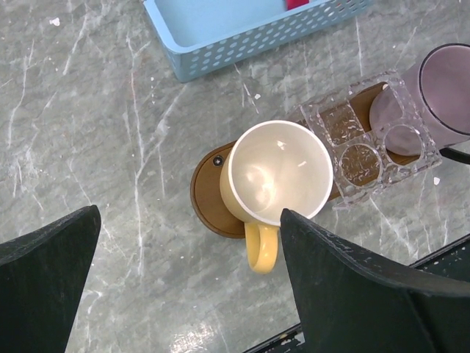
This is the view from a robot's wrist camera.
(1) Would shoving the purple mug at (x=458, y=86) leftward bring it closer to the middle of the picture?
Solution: Yes.
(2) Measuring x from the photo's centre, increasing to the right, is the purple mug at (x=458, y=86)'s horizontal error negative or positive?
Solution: Positive.
